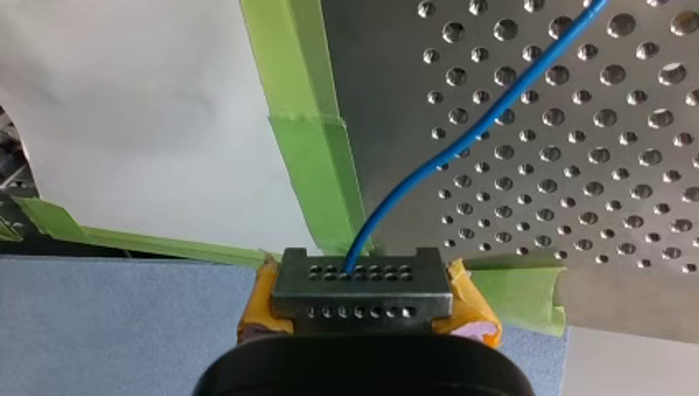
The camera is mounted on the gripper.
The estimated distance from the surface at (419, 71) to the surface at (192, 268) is 11.5 in.
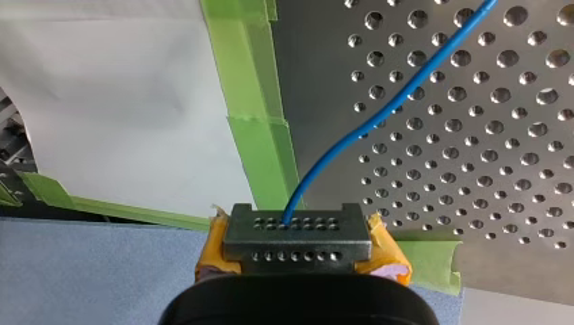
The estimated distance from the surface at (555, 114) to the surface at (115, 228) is 16.4 in.
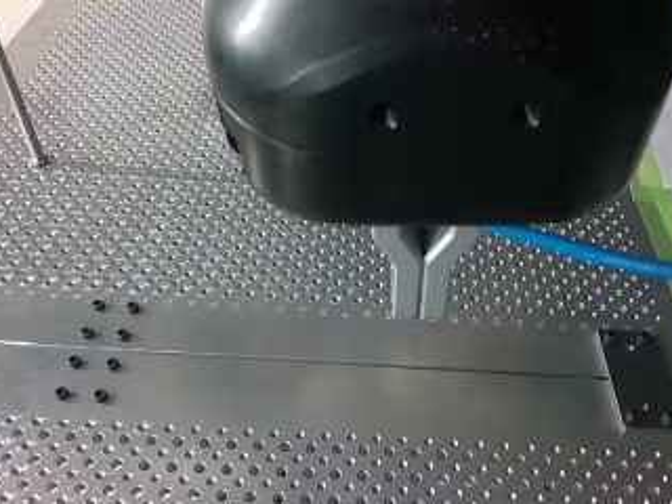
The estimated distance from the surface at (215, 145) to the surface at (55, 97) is 8.6 in.
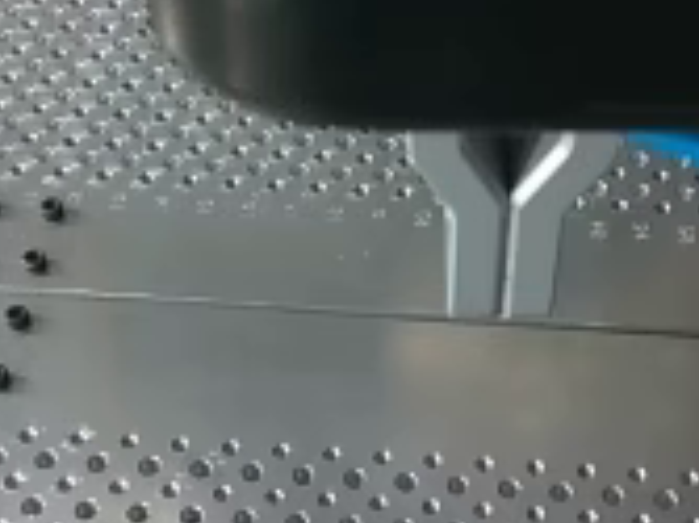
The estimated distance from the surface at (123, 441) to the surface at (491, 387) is 5.9 in.
